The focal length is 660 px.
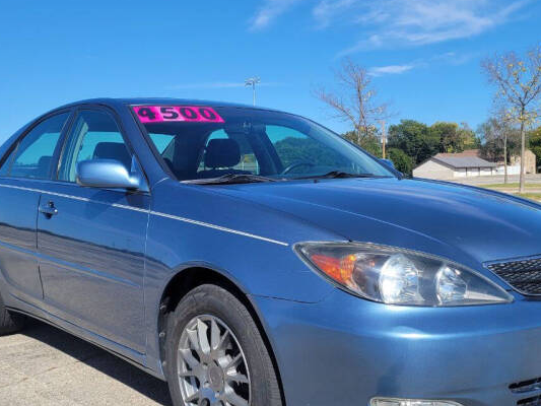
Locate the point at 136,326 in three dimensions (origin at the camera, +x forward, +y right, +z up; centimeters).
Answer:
(302, -61, -56)

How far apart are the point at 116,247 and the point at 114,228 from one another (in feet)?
0.30

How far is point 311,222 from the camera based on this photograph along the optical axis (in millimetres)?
2414

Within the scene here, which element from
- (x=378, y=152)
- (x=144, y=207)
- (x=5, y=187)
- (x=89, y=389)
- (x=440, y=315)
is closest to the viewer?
(x=440, y=315)

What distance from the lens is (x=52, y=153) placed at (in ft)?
13.4

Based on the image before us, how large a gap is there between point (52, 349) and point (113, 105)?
183 centimetres

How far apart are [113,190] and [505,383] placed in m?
2.02

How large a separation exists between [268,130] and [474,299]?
2.01m

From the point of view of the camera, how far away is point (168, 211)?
288cm

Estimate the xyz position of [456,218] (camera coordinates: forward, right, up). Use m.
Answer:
(2.61, 0.74, -0.06)

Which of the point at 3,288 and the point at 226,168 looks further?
the point at 3,288

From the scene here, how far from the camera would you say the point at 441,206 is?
2783mm

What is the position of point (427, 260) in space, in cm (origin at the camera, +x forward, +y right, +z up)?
(225, 54, -20)

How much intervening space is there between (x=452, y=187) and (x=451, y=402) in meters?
1.61

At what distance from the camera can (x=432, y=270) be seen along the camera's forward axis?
2.23 meters

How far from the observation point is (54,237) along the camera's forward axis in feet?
11.9

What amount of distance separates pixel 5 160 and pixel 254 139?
78.9 inches

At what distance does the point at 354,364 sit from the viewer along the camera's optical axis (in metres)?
2.13

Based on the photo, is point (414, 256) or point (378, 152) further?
point (378, 152)

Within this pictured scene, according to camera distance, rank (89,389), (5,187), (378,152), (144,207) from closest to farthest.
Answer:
(144,207)
(89,389)
(5,187)
(378,152)

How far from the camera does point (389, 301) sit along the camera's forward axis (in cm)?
214

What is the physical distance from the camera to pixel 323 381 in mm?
2199

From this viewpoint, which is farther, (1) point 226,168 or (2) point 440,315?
(1) point 226,168
